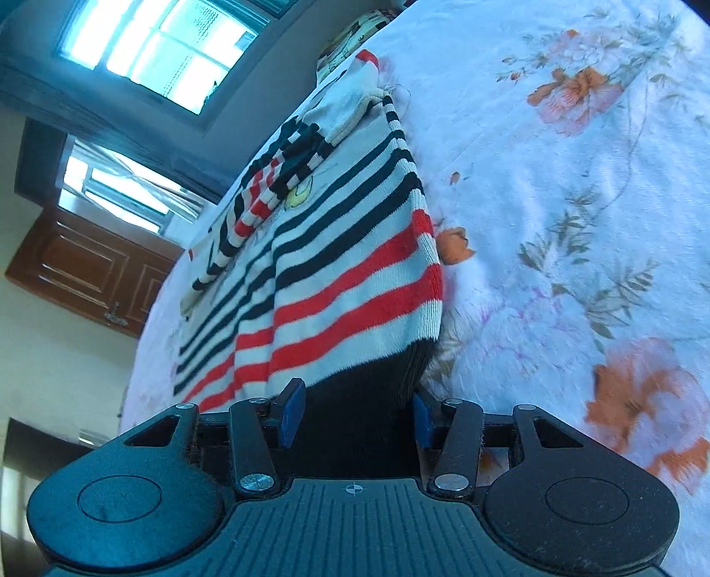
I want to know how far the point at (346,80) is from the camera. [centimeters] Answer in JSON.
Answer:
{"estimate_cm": 39.8}
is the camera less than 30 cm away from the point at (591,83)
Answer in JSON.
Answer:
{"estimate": true}
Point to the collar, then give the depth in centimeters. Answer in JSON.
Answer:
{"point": [351, 112], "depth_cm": 32.8}
